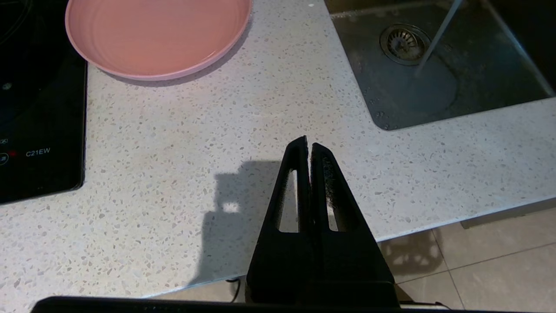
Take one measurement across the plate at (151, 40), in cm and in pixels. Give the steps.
Physical size: about 17.8 cm
Edge pixels: (69, 40), (237, 40)
Size in the image = 237 - 69 = 168 px
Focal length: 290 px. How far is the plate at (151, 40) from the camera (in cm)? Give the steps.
Depth = focal length * physical size / size in the image = 290 * 17.8 / 168 = 30.7 cm
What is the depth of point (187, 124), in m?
0.296
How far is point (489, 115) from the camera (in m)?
0.313
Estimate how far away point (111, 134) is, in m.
0.290
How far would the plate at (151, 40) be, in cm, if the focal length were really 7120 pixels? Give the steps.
Depth = focal length * physical size / size in the image = 7120 * 17.8 / 168 = 754.4 cm
